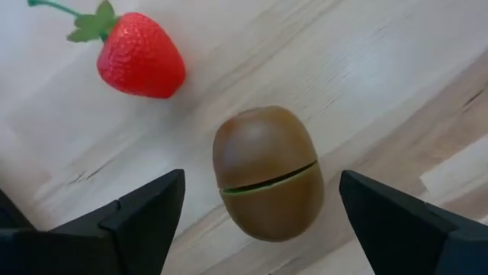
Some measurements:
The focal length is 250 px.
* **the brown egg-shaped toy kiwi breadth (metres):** 0.047
